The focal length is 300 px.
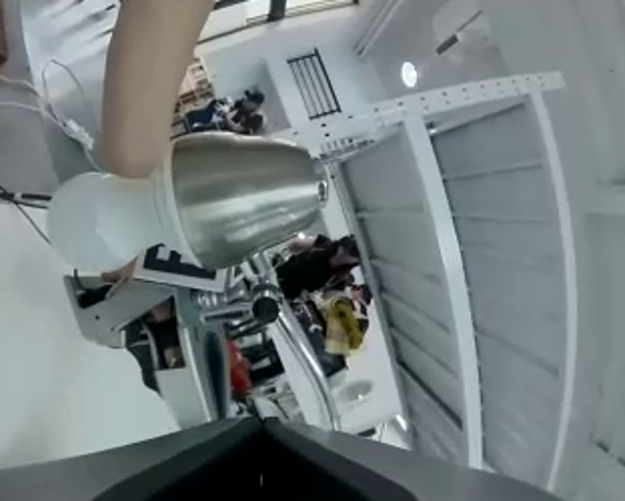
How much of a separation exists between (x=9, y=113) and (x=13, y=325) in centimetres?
136.1

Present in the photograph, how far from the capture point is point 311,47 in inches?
230.32

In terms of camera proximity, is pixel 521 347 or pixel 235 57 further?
pixel 235 57

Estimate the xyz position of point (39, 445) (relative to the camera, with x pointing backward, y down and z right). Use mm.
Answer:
(-187, 192, -260)

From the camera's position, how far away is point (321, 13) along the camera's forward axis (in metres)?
5.592

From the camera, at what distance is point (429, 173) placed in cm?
63.2

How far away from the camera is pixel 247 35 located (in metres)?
5.304

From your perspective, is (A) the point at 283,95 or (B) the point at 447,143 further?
(A) the point at 283,95

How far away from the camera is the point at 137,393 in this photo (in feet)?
1.357

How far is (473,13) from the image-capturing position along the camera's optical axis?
139.96 inches

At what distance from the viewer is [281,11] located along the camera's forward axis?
4992mm

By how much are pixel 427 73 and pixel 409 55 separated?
0.619m

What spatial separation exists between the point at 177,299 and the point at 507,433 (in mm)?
1732

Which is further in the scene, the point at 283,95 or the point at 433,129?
the point at 283,95

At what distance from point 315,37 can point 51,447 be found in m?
7.367

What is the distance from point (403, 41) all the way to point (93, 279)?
270.84 inches

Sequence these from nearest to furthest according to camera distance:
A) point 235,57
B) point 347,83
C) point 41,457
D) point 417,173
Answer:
1. point 41,457
2. point 417,173
3. point 235,57
4. point 347,83

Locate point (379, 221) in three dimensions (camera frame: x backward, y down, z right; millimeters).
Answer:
(-1040, -100, 231)

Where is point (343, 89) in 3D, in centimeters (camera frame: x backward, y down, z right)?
(-636.2, -358.1, 75.5)

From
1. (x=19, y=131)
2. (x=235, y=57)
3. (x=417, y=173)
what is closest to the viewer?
(x=417, y=173)

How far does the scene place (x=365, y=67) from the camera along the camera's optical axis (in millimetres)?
6337

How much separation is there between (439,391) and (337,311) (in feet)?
1.516

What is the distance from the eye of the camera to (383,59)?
6165 millimetres
